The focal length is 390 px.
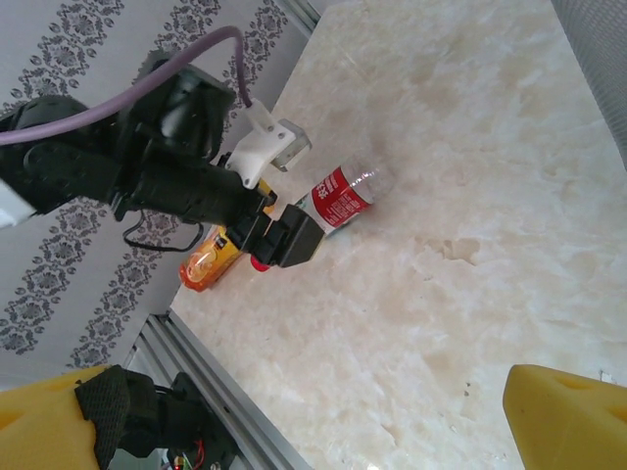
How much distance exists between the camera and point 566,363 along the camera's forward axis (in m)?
0.29

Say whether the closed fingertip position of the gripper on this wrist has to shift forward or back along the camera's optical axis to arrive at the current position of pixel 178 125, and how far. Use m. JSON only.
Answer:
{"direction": "forward", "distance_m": 0.198}

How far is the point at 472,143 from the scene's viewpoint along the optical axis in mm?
433

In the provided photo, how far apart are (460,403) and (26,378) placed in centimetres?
73.4

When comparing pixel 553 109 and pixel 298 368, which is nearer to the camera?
pixel 553 109

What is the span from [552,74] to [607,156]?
0.390ft

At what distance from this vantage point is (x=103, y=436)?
0.08m

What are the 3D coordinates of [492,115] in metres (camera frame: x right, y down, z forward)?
(0.201, -0.139, 0.430)

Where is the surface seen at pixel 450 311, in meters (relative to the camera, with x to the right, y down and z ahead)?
(0.133, 0.071, 0.375)

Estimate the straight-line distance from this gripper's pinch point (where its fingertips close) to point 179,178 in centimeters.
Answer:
27.1

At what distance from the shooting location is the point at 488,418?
0.32 metres

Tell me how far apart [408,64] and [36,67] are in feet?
1.88

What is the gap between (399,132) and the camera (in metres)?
0.52

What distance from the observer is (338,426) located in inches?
16.06

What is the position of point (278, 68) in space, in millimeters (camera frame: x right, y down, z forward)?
(-78, -380, 853)

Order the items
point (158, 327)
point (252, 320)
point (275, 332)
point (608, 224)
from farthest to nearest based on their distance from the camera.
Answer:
point (158, 327)
point (252, 320)
point (275, 332)
point (608, 224)

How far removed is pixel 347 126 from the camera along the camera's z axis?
60.2 centimetres

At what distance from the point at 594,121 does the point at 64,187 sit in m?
0.45

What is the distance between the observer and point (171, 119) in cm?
28.9

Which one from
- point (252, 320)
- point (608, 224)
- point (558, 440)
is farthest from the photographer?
point (252, 320)

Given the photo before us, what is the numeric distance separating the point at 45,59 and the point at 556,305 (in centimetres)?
76.7

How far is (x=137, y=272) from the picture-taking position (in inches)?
30.24

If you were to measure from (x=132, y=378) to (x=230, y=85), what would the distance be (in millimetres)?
589

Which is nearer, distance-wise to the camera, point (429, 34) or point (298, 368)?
point (298, 368)

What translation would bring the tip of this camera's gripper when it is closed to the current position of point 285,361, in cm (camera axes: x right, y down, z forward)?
(-3.7, 12.2, 40.1)

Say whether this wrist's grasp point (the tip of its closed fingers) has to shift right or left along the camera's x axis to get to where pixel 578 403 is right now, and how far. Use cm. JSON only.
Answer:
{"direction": "right", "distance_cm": 4.8}
